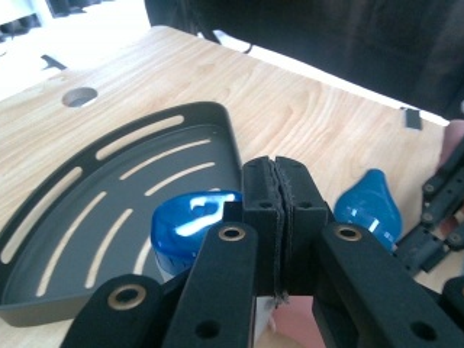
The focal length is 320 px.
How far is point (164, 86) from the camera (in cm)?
48.2
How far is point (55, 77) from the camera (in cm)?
49.3
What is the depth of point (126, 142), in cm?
38.1
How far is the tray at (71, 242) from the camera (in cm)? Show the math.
True size ~ 29.1 cm
Opposite edges: (10, 322), (224, 108)
Size in pixels = sqrt((224 - 10)**2 + (322 - 108)**2) = 303 px
Distance = focal length * true size / size in pixels = 320 * 29.1 / 303 = 30.7 cm
